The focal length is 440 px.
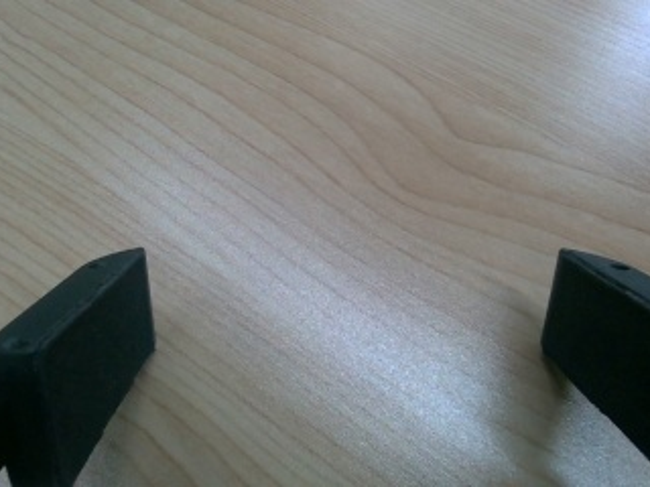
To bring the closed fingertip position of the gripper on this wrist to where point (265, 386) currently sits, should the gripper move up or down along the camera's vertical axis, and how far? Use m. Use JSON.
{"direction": "down", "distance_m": 0.023}

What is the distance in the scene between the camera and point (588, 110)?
0.135 metres

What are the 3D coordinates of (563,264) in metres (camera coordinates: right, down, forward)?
(0.045, 0.004, 0.084)

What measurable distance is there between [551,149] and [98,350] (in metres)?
0.124

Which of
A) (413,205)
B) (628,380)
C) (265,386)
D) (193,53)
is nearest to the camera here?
(628,380)

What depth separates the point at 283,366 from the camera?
0.098 meters

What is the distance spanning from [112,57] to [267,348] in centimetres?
10.9

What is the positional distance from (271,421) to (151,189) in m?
0.068

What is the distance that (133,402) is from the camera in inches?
3.68

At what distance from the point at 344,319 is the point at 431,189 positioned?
0.144ft

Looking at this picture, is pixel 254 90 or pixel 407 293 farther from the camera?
pixel 254 90

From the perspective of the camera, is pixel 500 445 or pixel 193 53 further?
pixel 193 53

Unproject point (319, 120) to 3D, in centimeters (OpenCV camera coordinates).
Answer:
(-0.2, -3.6, 13.0)

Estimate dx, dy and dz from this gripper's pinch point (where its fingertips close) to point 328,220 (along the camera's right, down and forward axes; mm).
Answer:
(-4, -15, 2)

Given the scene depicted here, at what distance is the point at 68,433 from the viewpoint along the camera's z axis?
60 mm

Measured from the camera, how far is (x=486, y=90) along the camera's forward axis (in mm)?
138

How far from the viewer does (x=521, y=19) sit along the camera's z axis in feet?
0.503

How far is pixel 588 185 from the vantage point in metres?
0.122

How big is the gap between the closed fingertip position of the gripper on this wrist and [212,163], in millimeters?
48

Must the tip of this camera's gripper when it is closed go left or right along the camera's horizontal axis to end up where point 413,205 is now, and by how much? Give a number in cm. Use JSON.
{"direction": "right", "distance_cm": 1.9}

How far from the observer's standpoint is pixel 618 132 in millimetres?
131

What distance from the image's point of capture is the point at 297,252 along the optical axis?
0.363ft

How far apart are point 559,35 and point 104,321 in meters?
0.162

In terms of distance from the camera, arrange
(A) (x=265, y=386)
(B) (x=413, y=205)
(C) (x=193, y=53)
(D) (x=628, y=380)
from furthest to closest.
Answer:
(C) (x=193, y=53) > (B) (x=413, y=205) > (A) (x=265, y=386) > (D) (x=628, y=380)

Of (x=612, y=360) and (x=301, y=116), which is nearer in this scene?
(x=612, y=360)

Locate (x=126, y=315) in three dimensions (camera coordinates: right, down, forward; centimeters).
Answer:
(-3.5, 1.3, 7.7)

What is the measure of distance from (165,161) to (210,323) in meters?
0.050
